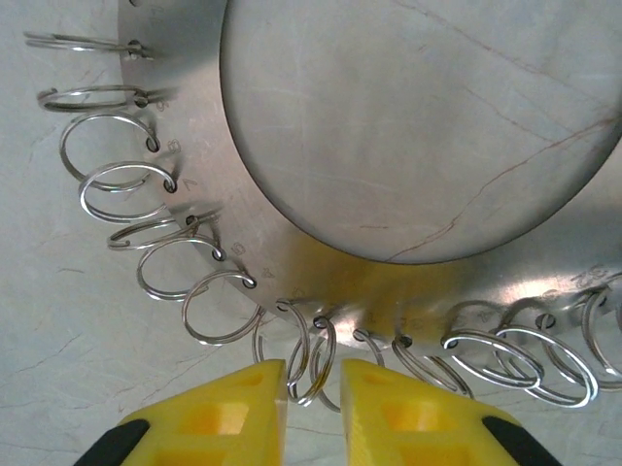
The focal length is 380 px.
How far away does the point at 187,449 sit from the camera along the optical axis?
58 millimetres

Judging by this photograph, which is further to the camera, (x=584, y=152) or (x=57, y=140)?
(x=57, y=140)

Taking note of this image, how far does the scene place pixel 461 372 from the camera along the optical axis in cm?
10.6

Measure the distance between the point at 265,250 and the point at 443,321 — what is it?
0.052 m

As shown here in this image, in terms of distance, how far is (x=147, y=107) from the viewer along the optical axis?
0.328ft

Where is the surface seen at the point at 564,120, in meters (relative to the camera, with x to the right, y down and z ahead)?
(0.054, -0.024, 0.080)

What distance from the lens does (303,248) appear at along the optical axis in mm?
103

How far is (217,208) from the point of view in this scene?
10.5cm

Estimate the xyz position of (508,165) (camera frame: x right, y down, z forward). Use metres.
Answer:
(0.045, -0.015, 0.085)

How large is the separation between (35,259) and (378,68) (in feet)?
0.408

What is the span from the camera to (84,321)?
132 millimetres

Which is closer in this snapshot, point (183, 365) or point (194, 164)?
point (194, 164)

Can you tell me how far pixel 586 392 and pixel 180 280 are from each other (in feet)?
0.382

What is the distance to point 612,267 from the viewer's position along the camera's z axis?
0.087 m

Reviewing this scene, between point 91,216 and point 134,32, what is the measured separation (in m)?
0.055

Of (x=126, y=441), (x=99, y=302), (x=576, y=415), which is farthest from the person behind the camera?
(x=99, y=302)

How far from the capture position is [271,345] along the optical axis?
11.7 cm

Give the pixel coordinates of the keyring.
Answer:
(467, 338)
